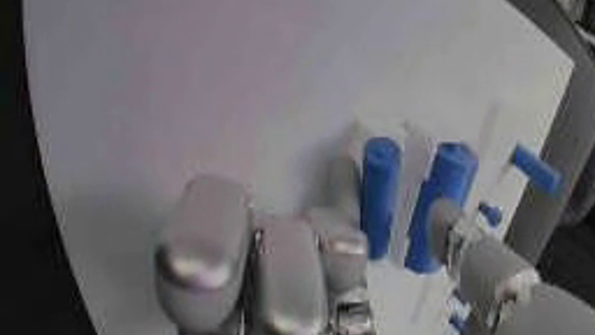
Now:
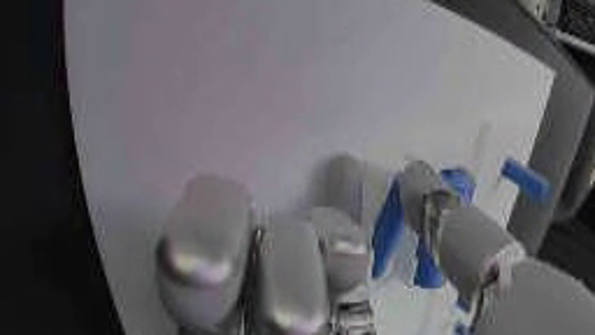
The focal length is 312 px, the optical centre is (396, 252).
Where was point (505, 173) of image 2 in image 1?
[514, 160]
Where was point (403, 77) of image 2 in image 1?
[404, 34]
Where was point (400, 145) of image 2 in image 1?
[398, 110]
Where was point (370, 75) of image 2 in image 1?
[365, 25]
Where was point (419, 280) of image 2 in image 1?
[411, 262]
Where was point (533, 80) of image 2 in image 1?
[552, 67]
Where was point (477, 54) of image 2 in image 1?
[491, 24]
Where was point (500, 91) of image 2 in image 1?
[514, 71]
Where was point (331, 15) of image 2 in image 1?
out of view
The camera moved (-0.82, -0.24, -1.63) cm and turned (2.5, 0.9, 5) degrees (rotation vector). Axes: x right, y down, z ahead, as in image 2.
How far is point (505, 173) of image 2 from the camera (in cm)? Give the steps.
Same point in image 1: (514, 160)
Lens distortion: too large to triangulate
Depth by eye ≈ 27.1 cm
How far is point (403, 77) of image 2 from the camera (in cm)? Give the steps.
Same point in image 1: (404, 34)
Lens distortion: too large to triangulate
Depth by eye ≈ 14.1 cm
